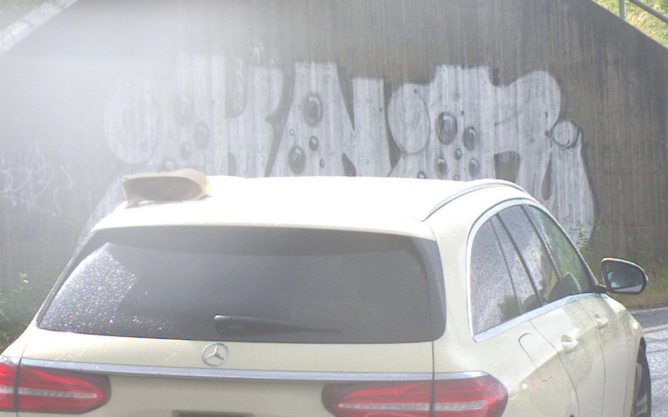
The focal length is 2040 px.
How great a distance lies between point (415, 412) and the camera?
5777 mm

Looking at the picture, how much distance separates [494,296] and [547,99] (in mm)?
14253

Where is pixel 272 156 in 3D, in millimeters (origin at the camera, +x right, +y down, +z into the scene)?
(-535, -444, 17597)

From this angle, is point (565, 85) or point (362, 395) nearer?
point (362, 395)

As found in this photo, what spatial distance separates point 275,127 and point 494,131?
10.3ft

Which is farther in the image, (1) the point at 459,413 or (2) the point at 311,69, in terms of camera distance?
(2) the point at 311,69

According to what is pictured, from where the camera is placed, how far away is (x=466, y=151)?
773 inches

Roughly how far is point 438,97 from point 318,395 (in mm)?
13725

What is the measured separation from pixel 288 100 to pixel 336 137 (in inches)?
29.2

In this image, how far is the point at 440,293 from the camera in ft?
20.0

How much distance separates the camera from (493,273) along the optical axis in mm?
6381

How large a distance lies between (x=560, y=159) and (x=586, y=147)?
46cm

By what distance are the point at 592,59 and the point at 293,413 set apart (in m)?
15.5

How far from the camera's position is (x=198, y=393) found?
19.2 ft

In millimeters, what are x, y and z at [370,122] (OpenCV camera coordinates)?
(336, -782, 18695)

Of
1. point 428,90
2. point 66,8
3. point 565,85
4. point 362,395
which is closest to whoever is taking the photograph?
point 362,395

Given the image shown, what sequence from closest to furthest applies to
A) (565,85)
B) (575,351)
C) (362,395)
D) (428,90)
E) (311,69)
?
(362,395)
(575,351)
(311,69)
(428,90)
(565,85)

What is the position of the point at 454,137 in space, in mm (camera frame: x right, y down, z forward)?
(1151, -677, 19562)

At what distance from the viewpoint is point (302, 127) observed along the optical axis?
17.9 m

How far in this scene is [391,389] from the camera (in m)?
5.80

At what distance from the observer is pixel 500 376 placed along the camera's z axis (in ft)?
19.8

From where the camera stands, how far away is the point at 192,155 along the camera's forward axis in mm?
16764

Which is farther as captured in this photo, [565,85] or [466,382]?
[565,85]
